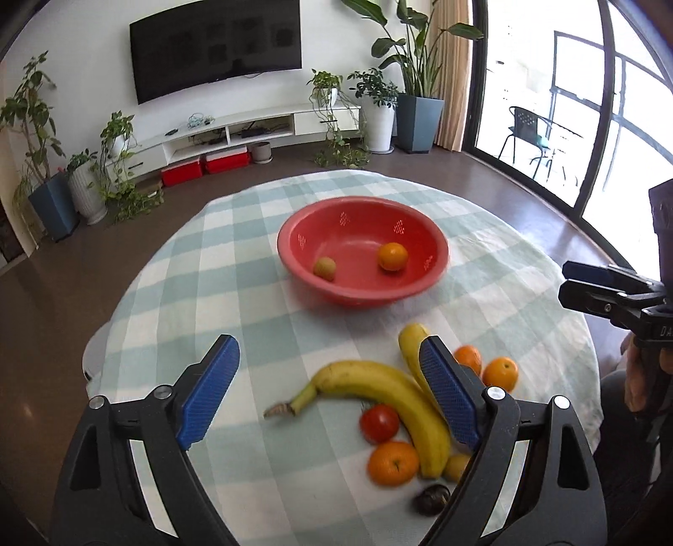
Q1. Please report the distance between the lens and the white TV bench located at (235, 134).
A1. 1754 mm

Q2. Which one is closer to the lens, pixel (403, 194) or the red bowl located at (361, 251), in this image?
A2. the red bowl located at (361, 251)

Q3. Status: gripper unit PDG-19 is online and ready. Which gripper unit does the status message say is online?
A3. PDG-19

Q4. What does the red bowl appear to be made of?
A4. The red bowl appears to be made of plastic.

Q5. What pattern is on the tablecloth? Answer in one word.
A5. Checked

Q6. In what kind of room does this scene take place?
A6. It takes place in a bright living room with a wall-mounted TV and potted plants.

